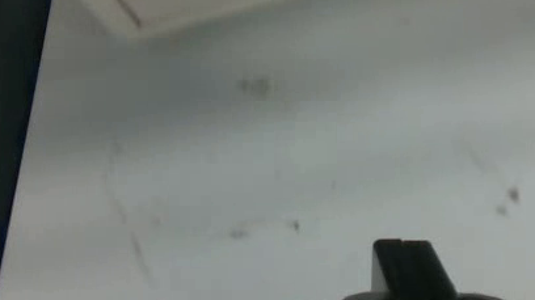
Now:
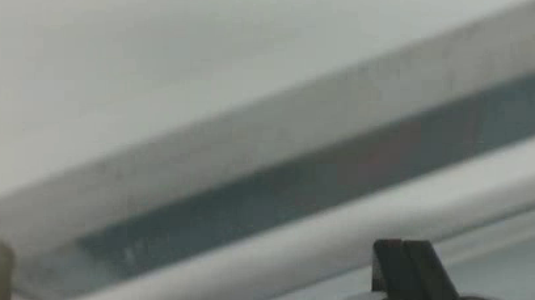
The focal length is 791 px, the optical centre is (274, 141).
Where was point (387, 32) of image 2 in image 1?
out of view
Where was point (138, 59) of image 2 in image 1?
out of view
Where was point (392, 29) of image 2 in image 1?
out of view
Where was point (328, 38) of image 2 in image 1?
out of view
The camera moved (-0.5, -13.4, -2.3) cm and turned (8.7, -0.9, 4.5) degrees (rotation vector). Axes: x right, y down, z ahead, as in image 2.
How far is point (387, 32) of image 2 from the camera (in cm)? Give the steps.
In image 1: out of view, so can't triangulate
Depth by eye ≈ 27.5 cm
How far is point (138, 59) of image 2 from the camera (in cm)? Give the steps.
In image 1: out of view, so can't triangulate
Depth by eye ≈ 29.6 cm
